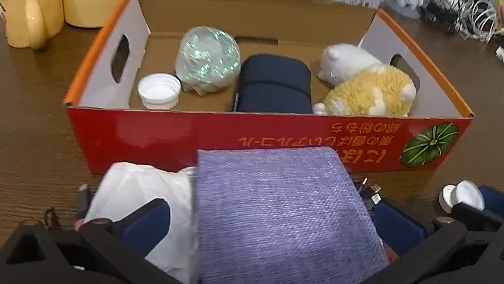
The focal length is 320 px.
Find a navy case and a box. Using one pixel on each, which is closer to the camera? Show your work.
Navy case: pixel (272, 88), depth ≈ 29.1 cm
Box: pixel (233, 135), depth ≈ 21.4 cm
Compare the depths: 21.4 < 29.1
Closer: box
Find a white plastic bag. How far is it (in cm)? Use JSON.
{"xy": [137, 183], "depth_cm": 19.5}
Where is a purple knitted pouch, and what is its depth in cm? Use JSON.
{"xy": [283, 213], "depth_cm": 17.1}
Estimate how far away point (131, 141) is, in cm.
20.4
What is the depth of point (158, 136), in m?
0.205
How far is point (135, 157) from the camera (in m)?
0.216
